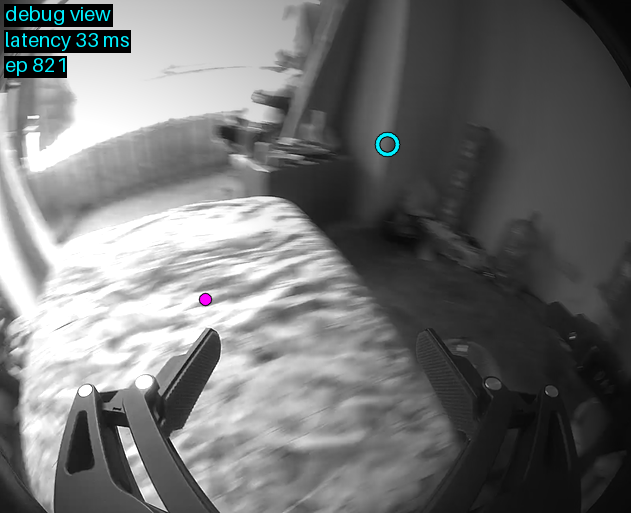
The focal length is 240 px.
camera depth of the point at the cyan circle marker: 1.16 m.
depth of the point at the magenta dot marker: 0.31 m.
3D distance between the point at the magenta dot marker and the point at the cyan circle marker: 1.23 m.
